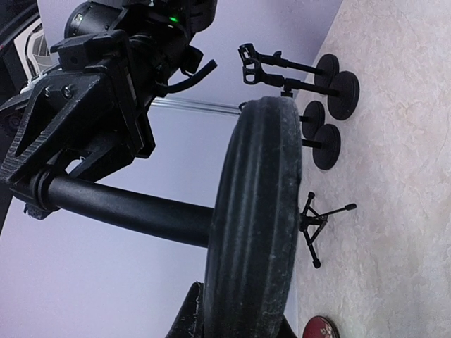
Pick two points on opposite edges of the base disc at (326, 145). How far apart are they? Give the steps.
Real size ≈ 10.9 cm
Opposite edges: (323, 170), (330, 124)
Apparent size = √((330 − 323)² + (170 − 124)²) = 47 px
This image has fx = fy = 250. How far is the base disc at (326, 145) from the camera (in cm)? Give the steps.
Depth = focal length × real size ÷ apparent size = 250 × 10.9 ÷ 47 = 58.0 cm
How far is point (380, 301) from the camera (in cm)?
31.1
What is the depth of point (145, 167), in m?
0.789
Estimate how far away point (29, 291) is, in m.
0.510
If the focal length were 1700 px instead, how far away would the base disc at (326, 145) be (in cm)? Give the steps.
Depth = focal length × real size ÷ apparent size = 1700 × 10.9 ÷ 47 = 394.3 cm
